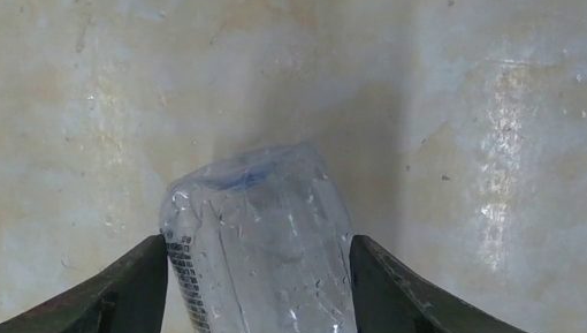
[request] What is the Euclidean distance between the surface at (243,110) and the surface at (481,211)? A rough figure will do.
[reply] about 9 centimeters
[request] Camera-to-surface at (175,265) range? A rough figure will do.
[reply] about 15 centimeters
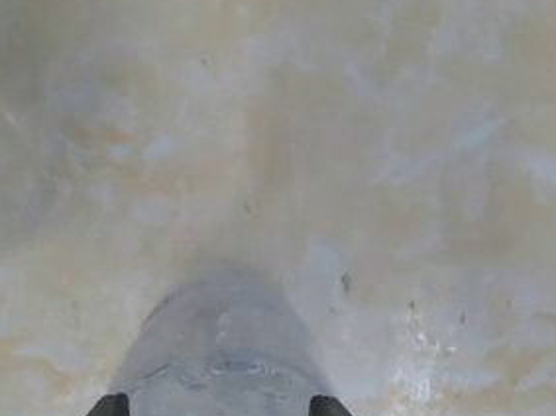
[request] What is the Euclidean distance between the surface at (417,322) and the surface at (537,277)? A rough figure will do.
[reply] about 5 centimeters
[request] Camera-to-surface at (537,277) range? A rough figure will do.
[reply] about 31 centimeters
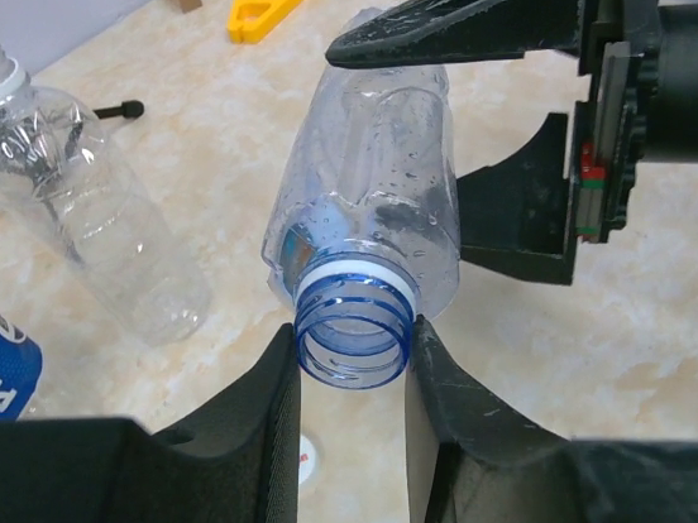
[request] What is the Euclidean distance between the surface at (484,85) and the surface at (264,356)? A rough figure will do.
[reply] about 43 centimeters
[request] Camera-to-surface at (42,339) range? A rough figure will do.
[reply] about 40 centimeters
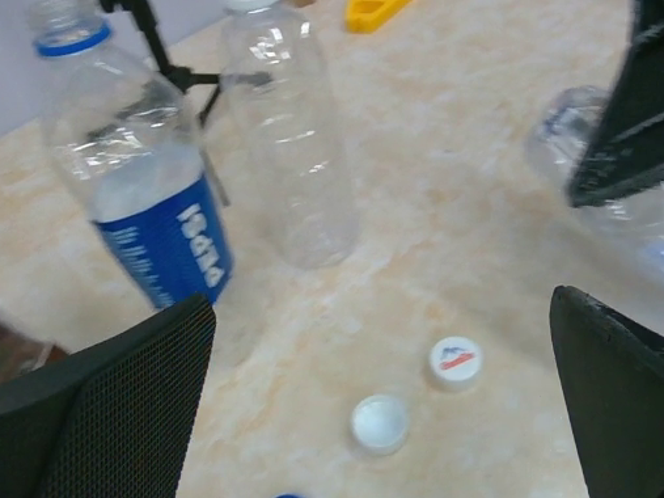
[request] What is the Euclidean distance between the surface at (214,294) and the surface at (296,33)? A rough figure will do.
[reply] about 15 centimeters
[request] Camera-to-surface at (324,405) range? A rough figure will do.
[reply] about 35 centimeters
